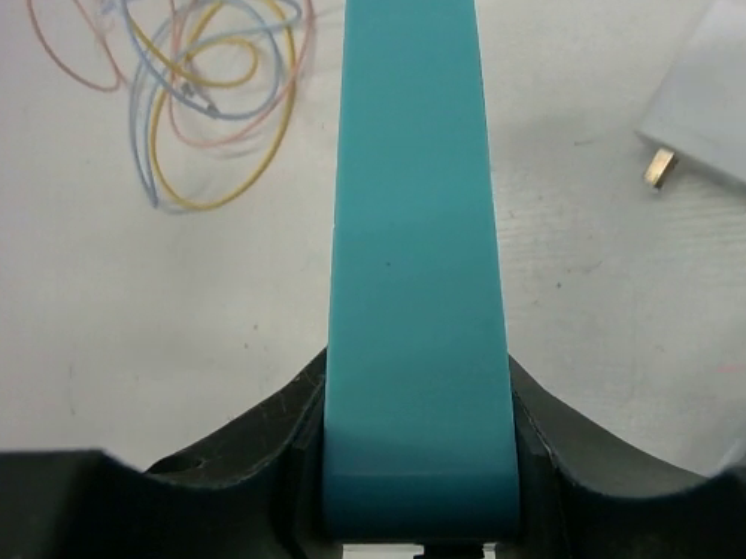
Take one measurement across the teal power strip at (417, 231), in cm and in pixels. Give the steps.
True span ≈ 3.1 cm
Opposite edges: (334, 231), (494, 231)
Apparent span = 494 - 334 = 160 px
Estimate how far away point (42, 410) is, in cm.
51.5
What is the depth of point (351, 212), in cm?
11.5
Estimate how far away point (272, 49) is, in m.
0.375
